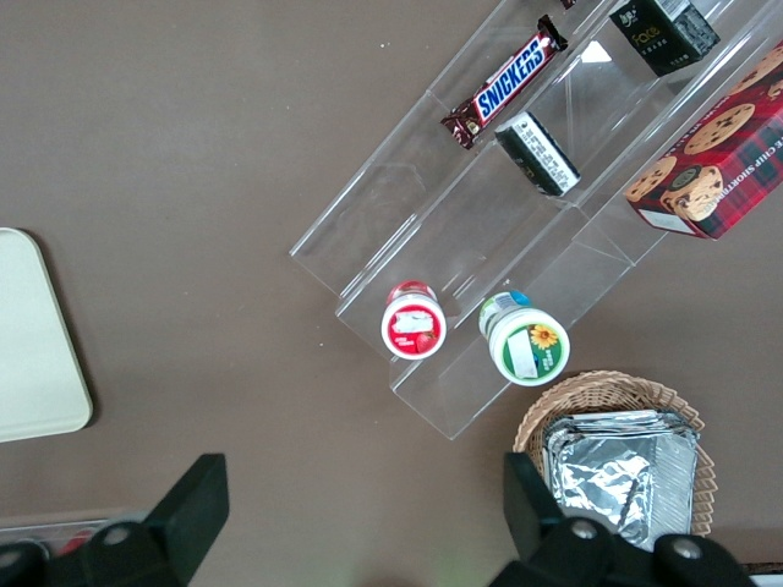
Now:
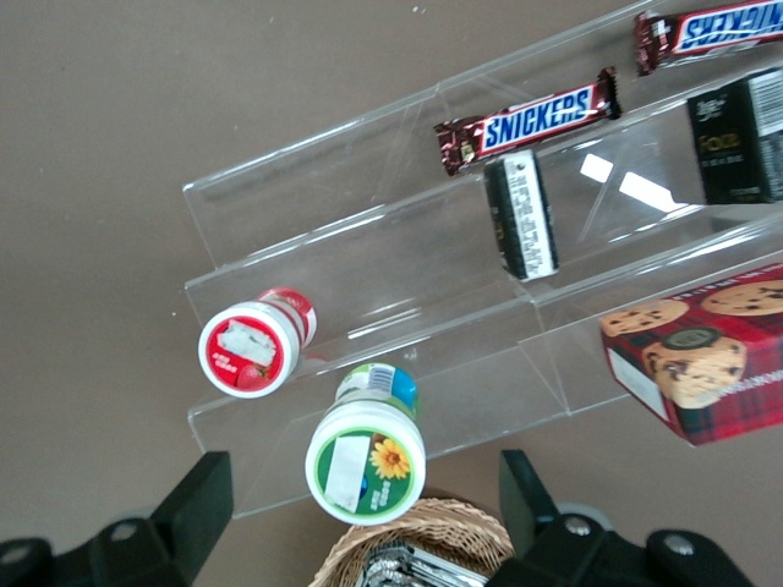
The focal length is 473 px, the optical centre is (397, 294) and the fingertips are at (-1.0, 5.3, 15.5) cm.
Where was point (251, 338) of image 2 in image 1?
[413, 317]
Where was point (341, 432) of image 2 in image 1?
[508, 335]
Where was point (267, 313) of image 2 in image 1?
[414, 298]
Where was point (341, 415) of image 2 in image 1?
[501, 328]
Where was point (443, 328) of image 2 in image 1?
[525, 252]
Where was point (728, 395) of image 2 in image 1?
[721, 200]
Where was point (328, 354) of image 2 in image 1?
[452, 311]
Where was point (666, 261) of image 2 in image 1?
[652, 130]
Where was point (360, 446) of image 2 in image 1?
[522, 337]
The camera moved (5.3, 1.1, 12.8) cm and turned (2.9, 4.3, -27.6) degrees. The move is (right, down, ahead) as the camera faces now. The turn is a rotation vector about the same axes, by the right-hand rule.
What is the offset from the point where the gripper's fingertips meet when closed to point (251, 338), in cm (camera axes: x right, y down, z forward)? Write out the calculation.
Match in image 1: (413, 317)
Lens distortion: small
Corrected for the turn = (413, 317) rotated by (-2.9, -4.3, 27.6) degrees = (361, 337)
Shift in x = 361 - 251 = 110 px
Pixels from centre = 361 - 397 = -36 px
Depth = (focal length × move right - pixels from centre × move ahead) / shift = (473 × 5.3 - (-36) × 12.8) / 110 = (2506.9 - (-460.8)) / 110 = 2967.7 / 110 = 27.0 cm
Right of the camera = (x - centre x) × depth / focal length = (251 - 397) × 27.0 / 473 = -8.3 cm
Down from the camera = (y - centre y) × depth / focal length = (338 - 294) × 27.0 / 473 = 2.5 cm
From the fingertips = (right, down, depth) - fingertips = (-8.3, 2.5, 27.0) - (-1.0, 5.3, 15.5) = (-7.3, -2.8, 11.5) cm
Between the fingers? no
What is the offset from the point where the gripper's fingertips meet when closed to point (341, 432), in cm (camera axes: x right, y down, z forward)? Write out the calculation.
Match in image 1: (508, 335)
Lens distortion: small
Corrected for the turn = (508, 335) rotated by (-2.9, -4.3, 27.6) degrees = (436, 396)
Shift in x = 436 - 341 = 95 px
Pixels from centre = 436 - 397 = 39 px
Depth = (focal length × move right - pixels from centre × move ahead) / shift = (473 × 5.3 - 39 × 12.8) / 95 = (2506.9 - 499.2) / 95 = 2007.7 / 95 = 21.1 cm
Right of the camera = (x - centre x) × depth / focal length = (341 - 397) × 21.1 / 473 = -2.5 cm
Down from the camera = (y - centre y) × depth / focal length = (432 - 294) × 21.1 / 473 = 6.2 cm
From the fingertips = (right, down, depth) - fingertips = (-2.5, 6.2, 21.1) - (-1.0, 5.3, 15.5) = (-1.5, 0.9, 5.6) cm
Between the fingers? no
